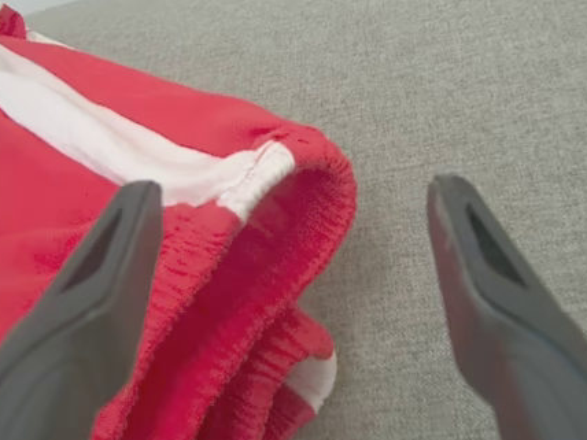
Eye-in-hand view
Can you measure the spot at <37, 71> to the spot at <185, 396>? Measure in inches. Approximately 7.6 in.
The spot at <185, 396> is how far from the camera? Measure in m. The spot at <185, 396> sits about 0.150 m away.
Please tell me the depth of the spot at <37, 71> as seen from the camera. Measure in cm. Depth: 29.0 cm.
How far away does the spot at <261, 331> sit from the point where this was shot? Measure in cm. Around 16.1 cm.
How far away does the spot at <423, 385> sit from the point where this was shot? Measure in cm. Somewhere near 17.1 cm.
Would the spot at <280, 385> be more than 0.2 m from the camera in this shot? nope
